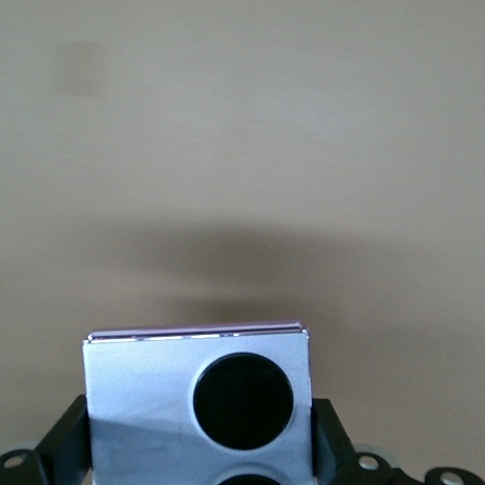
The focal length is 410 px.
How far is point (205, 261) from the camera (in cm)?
25.6
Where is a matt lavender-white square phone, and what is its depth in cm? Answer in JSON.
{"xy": [196, 403], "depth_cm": 12.7}
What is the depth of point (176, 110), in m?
0.240
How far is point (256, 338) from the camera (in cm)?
12.8
